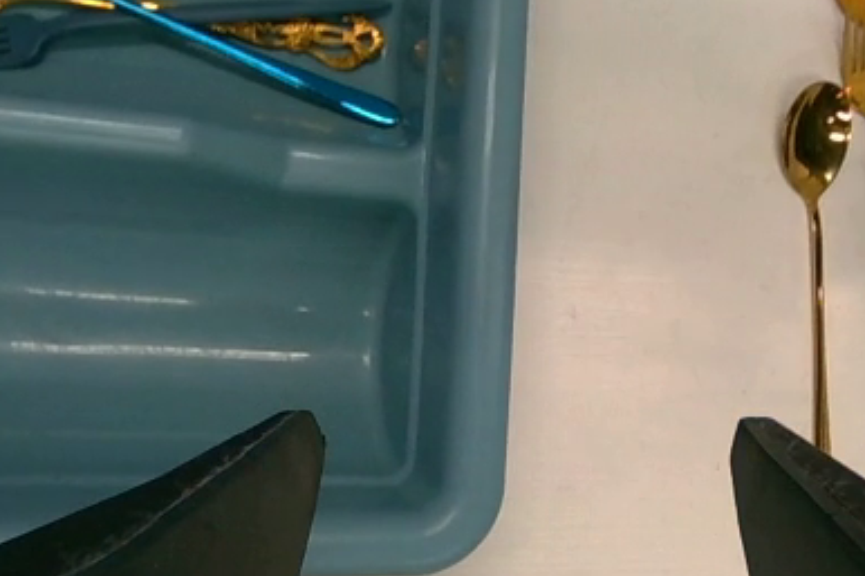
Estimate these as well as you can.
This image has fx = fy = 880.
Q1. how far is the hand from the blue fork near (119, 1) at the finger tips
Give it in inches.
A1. 10.8 inches

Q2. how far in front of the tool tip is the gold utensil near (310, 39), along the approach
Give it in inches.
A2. 9.2 inches

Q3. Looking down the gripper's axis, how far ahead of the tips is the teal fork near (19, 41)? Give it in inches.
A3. 7.9 inches

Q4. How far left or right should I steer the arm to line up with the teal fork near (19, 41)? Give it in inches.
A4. left: 7.6 inches

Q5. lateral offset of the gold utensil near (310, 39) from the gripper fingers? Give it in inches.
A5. left: 3.8 inches

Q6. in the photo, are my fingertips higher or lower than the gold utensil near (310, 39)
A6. lower

